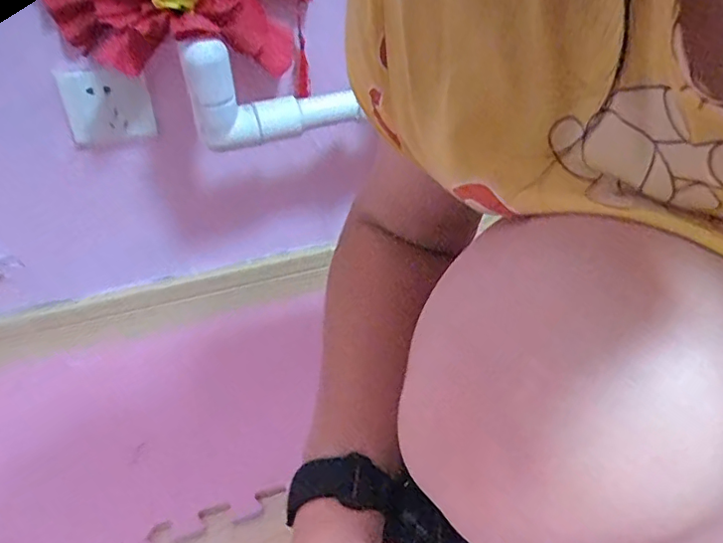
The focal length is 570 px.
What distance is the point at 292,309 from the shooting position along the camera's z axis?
2.607ft

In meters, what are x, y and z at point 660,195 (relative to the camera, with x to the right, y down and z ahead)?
(0.112, -0.028, 0.211)

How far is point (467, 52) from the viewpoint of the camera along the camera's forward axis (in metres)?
0.23

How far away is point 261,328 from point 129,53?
1.352 ft

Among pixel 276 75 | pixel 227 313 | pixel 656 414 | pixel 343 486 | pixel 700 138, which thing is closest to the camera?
pixel 656 414

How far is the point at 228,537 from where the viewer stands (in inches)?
21.54

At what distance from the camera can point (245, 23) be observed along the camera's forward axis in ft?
1.66

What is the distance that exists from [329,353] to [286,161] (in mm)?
358

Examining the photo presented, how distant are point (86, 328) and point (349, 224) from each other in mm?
489

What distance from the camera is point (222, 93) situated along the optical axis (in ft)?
1.64

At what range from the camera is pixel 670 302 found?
175 millimetres

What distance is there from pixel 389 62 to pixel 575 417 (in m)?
0.17

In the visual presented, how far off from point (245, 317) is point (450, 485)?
1.973 ft

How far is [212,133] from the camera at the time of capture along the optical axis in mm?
523

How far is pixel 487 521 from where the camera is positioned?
19.7 centimetres

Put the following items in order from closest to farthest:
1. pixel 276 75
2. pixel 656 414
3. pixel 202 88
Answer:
pixel 656 414, pixel 202 88, pixel 276 75

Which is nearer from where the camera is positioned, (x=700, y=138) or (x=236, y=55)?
(x=700, y=138)

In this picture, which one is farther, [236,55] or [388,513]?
[236,55]

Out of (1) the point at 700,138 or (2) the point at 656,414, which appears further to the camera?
(1) the point at 700,138

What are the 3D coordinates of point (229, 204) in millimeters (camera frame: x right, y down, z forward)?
(-166, -85, 715)

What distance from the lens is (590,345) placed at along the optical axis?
0.17 meters

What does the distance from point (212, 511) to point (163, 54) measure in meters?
0.45

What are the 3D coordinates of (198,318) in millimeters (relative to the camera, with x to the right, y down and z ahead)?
(-221, 64, 764)
